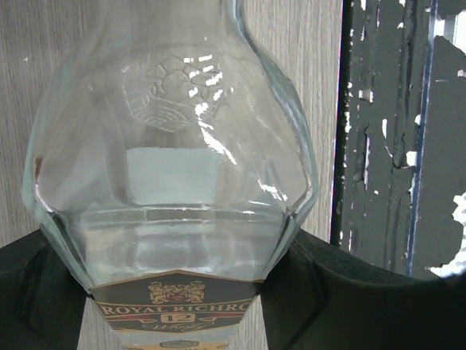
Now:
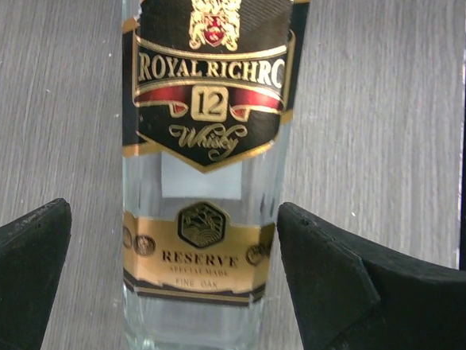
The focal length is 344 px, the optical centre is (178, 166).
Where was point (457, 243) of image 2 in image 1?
[335, 134]
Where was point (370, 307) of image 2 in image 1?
on the gripper
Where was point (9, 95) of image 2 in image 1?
out of view
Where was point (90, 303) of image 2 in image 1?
hidden
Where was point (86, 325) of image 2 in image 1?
hidden
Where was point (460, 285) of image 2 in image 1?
on the gripper
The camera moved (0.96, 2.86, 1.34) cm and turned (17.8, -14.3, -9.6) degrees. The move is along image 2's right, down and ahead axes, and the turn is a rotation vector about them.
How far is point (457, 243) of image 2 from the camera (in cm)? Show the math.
In image 1: (335, 134)
Lens distortion: small
Corrected for the turn = (335, 134) rotated by (-17.8, 14.3, 9.6) degrees = (458, 287)
Shift in y = 287 - 243 = 44 px
Pixels from centre = 287 - 166 = 121 px
Depth = (focal length * move down - pixels from centre * move ahead) / shift = (344 * 2.86 - 121 * 1.34) / 44 = (983.84 - 162.14) / 44 = 821.7 / 44 = 18.7 cm
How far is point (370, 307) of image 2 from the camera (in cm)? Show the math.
In image 1: it moves with the camera, so can't triangulate
Estimated depth ~ 7.7 cm
